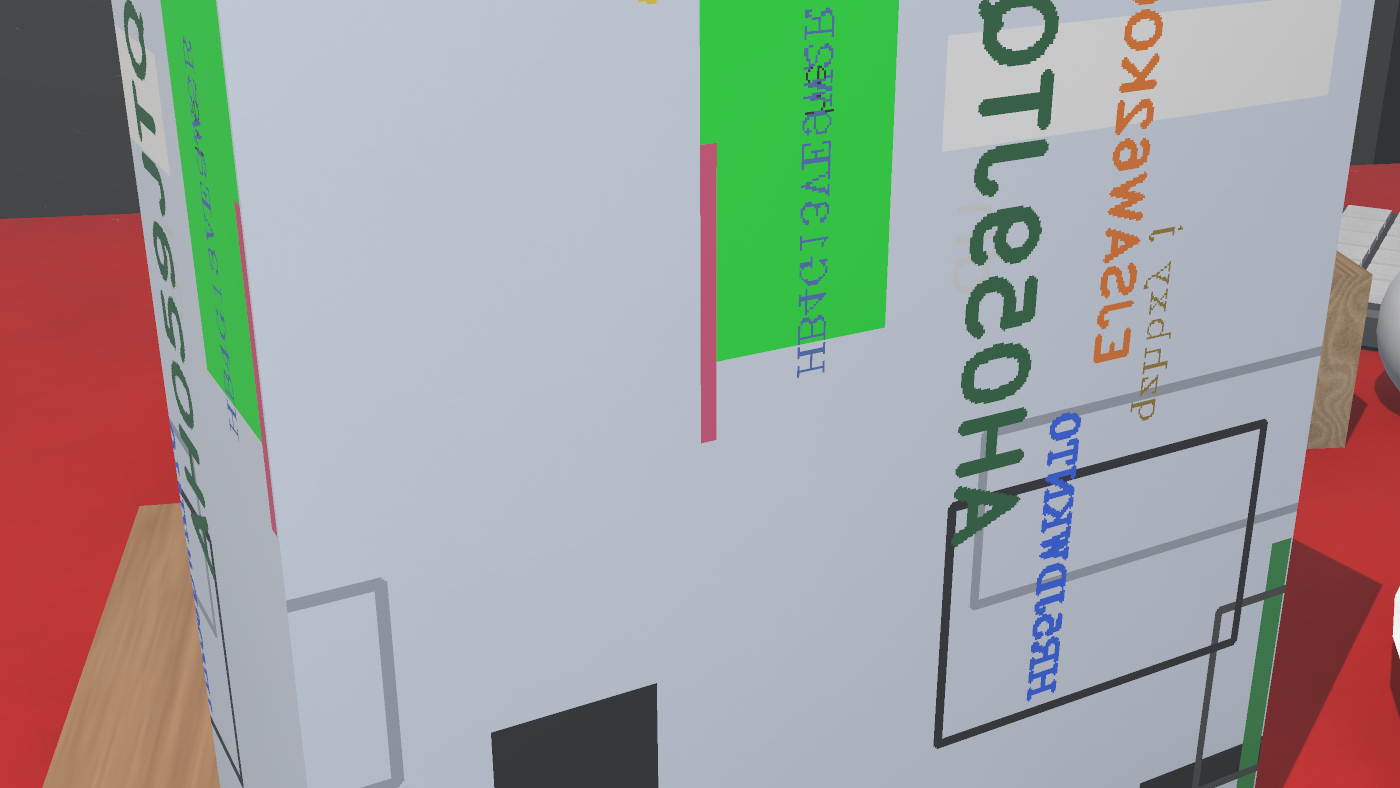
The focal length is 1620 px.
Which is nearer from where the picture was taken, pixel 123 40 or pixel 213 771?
pixel 123 40

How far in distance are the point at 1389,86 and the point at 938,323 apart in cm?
391.2

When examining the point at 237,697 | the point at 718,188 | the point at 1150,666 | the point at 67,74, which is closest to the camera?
the point at 718,188

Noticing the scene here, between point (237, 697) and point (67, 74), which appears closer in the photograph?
point (237, 697)

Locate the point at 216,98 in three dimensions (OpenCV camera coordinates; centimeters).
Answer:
(-4.9, -3.0, 16.5)

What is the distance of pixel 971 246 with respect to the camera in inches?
8.37

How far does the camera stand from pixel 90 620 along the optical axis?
0.377m

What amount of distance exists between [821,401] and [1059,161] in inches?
1.80

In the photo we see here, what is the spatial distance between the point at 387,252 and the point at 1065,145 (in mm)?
94

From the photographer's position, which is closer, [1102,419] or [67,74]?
[1102,419]

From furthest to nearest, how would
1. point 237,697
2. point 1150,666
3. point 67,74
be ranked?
point 67,74 > point 1150,666 > point 237,697

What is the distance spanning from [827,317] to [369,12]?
0.071 metres

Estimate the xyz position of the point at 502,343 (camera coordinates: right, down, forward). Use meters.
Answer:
(-0.022, -0.006, 0.184)

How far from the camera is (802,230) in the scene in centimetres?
19.9

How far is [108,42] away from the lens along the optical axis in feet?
2.985

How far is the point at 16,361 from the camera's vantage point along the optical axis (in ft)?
1.747

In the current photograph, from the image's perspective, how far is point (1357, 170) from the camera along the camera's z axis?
0.756m

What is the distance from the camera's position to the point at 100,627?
31.2cm

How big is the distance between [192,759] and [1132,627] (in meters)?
0.156

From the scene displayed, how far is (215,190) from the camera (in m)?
0.173

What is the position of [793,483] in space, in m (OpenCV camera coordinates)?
(0.012, 0.012, 0.211)

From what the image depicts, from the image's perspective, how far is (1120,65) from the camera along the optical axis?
0.705 ft

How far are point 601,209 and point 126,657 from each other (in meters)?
0.167
